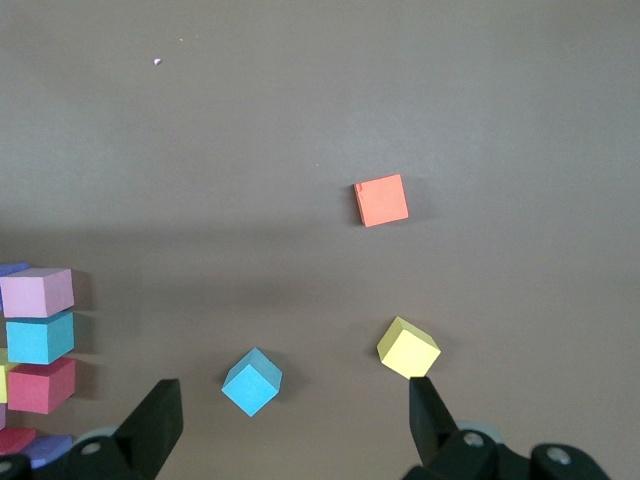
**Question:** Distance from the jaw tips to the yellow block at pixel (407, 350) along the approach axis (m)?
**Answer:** Roughly 0.37 m ahead of the tips.

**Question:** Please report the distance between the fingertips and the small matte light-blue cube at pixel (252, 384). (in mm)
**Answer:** Around 428 mm, I'd say.

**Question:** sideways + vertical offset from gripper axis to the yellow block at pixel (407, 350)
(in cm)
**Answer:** Move the gripper 13 cm to the right and 14 cm down.

